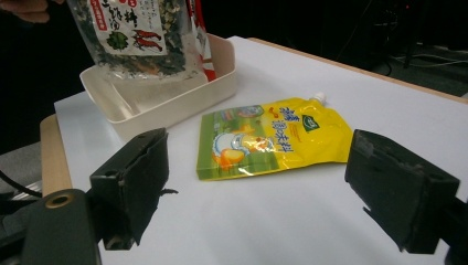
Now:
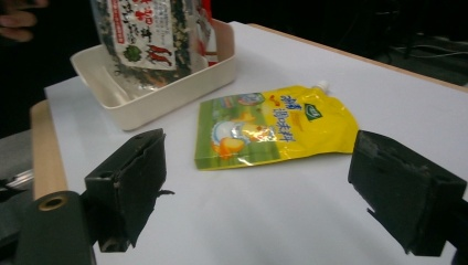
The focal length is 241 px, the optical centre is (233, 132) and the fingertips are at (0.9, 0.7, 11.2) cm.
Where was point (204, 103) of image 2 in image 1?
[206, 115]
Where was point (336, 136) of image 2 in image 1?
[332, 146]
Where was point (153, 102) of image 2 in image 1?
[157, 115]
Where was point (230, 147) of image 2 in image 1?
[230, 158]
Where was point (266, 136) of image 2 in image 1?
[265, 147]
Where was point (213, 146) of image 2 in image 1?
[214, 157]
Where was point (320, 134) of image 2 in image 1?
[317, 145]
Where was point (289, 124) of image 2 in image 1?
[287, 135]
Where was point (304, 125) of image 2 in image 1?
[301, 136]
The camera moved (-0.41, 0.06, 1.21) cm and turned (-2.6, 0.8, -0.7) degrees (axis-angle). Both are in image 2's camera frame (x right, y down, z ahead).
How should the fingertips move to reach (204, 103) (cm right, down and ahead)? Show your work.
Same point in image 1: (206, 115)
Lens distortion: small
Without the rotation = (206, 115) rotated by (2.6, -0.8, 0.7) degrees = (203, 104)
Disparity in x = 203 - 204 = -1 px, too small to triangulate
Estimated depth: about 36.6 cm
Right of the camera = (x - centre x) * depth / focal length = (204 - 233) * 36.6 / 241 = -4.4 cm
Down from the camera = (y - centre y) * depth / focal length = (103 - 132) * 36.6 / 241 = -4.4 cm
From the fingertips = (right, down, depth) - fingertips = (-4.4, -4.4, 36.6) - (0.9, 0.7, 11.2) = (-5.3, -5.1, 25.4) cm
Between the fingers? no
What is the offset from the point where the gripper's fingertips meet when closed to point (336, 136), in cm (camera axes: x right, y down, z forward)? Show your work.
Same point in image 1: (332, 146)
Lens distortion: small
Without the rotation = (332, 146) rotated by (2.6, -0.8, 0.7) degrees = (328, 136)
Disparity in x = 328 - 336 = -8 px, too small to triangulate
Estimated depth: about 28.1 cm
Right of the camera = (x - centre x) * depth / focal length = (336 - 233) * 28.1 / 241 = 12.0 cm
Down from the camera = (y - centre y) * depth / focal length = (136 - 132) * 28.1 / 241 = 0.5 cm
From the fingertips = (right, down, depth) - fingertips = (12.0, 0.5, 28.1) - (0.9, 0.7, 11.2) = (11.1, -0.2, 16.9) cm
Between the fingers? no
